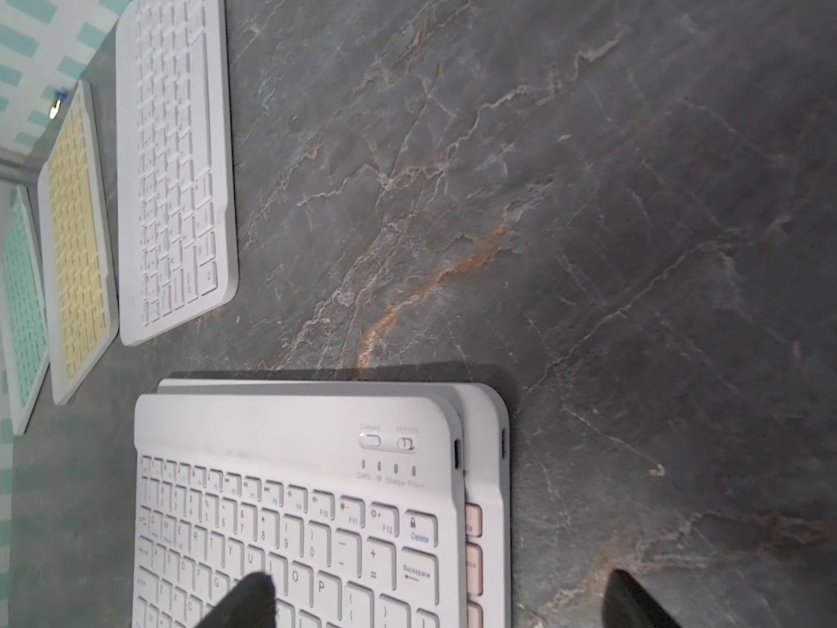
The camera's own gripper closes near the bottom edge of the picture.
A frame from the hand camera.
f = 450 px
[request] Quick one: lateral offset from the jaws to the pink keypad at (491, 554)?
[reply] To line the gripper up with the pink keypad at (491, 554), it needs to move 16 millimetres to the right.
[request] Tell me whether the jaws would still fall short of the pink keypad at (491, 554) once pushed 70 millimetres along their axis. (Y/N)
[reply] N
